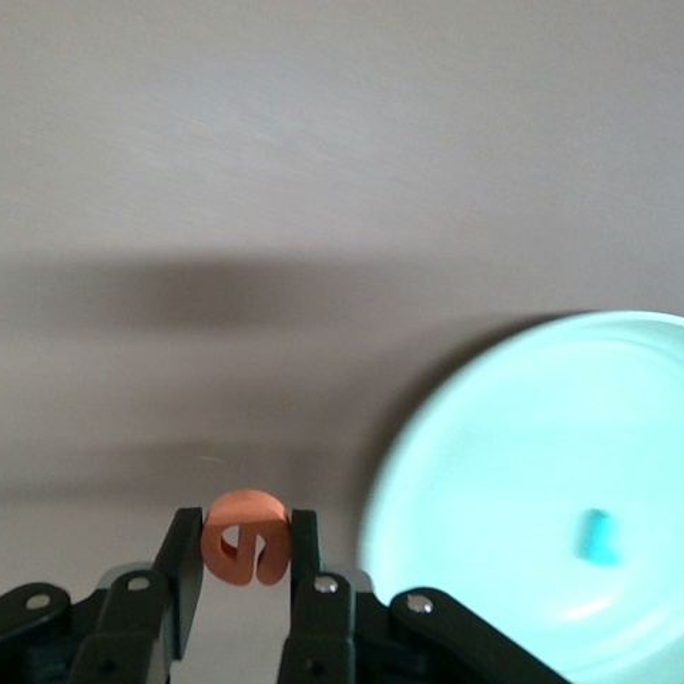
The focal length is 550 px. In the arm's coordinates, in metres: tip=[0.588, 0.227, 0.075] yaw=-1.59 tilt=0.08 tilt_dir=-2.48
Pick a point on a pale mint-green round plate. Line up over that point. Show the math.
Pale mint-green round plate: at (510, 470)
Where the gripper would land: (249, 544)
Gap right in the image: about 0.115 m
Gap up in the image: about -0.012 m (measured in the arm's xy plane; from this camera angle, the point appears above the landing spot)
Image right, in the arm's axes = (cos(yaw), sin(yaw)) = (cos(-1.59), sin(-1.59)) = (-0.019, -1.000)
Image up, in the arm's axes = (-sin(yaw), cos(yaw)) = (1.000, -0.019)
Move = gap right * image right + gap up * image up = 0.115 * (-0.019, -1.000) + (-0.012) * (1.000, -0.019) = (-0.014, -0.115) m
Goal = tip + move = (0.588, 0.227) + (-0.014, -0.115) = (0.574, 0.112) m
Distance to move = sqrt((-0.014)^2 + (-0.115)^2) = 0.116 m
Already lined up (within 0.02 m)? 0.116 >= 0.02, so no
